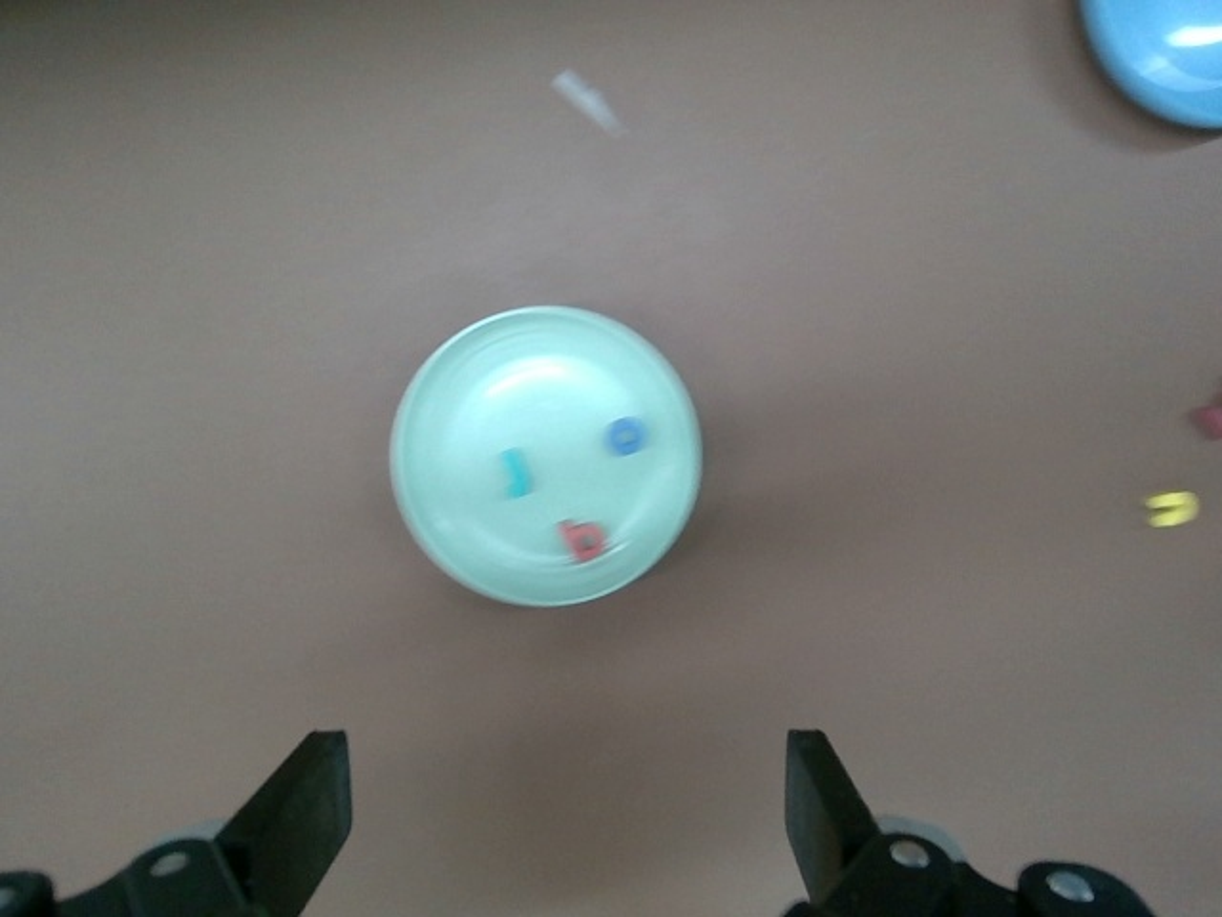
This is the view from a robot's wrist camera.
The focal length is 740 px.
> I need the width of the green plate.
200 millimeters
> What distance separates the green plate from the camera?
499 millimeters
